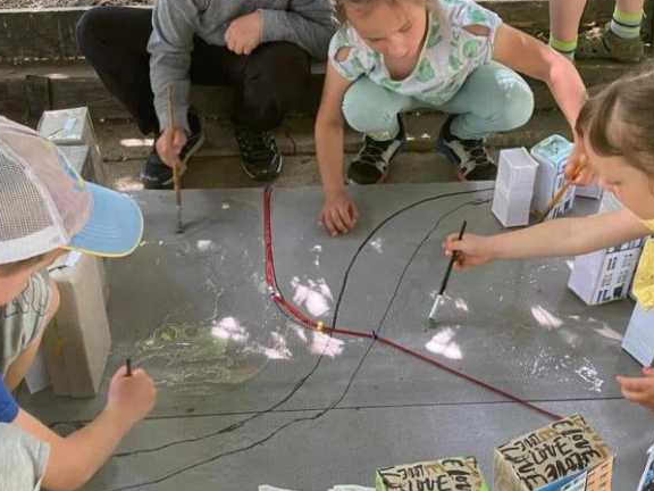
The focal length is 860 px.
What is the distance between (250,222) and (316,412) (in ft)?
2.52

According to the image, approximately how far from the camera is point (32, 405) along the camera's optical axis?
6.36ft

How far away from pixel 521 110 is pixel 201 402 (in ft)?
4.36

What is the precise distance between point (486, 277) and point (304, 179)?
0.85 metres

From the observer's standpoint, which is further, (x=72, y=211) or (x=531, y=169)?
(x=531, y=169)

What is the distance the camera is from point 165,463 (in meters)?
1.81

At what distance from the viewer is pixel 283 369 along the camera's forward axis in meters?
2.03

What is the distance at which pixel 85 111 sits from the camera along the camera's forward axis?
2305mm

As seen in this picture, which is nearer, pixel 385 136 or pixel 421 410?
pixel 421 410

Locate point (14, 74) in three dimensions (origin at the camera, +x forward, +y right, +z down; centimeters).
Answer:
(308, -113, -61)

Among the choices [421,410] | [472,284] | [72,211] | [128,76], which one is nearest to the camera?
[72,211]

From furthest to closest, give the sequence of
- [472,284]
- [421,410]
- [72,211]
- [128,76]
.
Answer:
[128,76], [472,284], [421,410], [72,211]

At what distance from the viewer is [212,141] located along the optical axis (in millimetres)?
3059

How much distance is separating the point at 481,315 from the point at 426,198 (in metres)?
0.53

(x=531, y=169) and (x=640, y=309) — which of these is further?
(x=531, y=169)

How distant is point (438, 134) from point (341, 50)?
0.68 metres

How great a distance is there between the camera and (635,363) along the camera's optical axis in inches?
80.3

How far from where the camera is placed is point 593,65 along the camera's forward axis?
310cm

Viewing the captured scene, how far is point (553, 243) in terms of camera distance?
1.92 meters

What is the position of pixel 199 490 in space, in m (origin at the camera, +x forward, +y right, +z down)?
(1.75, -0.26, 0.50)

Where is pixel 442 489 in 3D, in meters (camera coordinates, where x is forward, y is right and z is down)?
(1.35, 0.18, 0.38)

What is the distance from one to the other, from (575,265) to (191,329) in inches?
39.3

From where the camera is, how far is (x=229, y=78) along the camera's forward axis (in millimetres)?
2803
